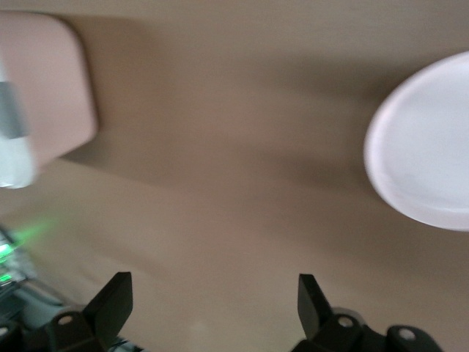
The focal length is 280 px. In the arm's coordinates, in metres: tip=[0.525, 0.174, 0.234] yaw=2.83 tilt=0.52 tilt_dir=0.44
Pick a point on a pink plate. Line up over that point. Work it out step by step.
Pink plate: pixel (428, 146)
Going straight down, the gripper lands at: (297, 145)
Error right in the image ~ 0.140 m
Error up in the image ~ 0.019 m
Image right, in the arm's axes = (cos(yaw), sin(yaw)) = (cos(2.83), sin(2.83)) = (-0.952, 0.307)
Image up, in the arm's axes = (-sin(yaw), cos(yaw)) = (-0.307, -0.952)
Move = error right * image right + error up * image up = 0.140 * (-0.952, 0.307) + 0.019 * (-0.307, -0.952) = (-0.139, 0.025) m
Goal = tip + move = (0.525, 0.174) + (-0.139, 0.025) = (0.386, 0.199) m
Length of the move = sqrt((-0.139)**2 + 0.025**2) = 0.141 m
Lined up to begin with (within 0.02 m)? 0.141 >= 0.02, so no
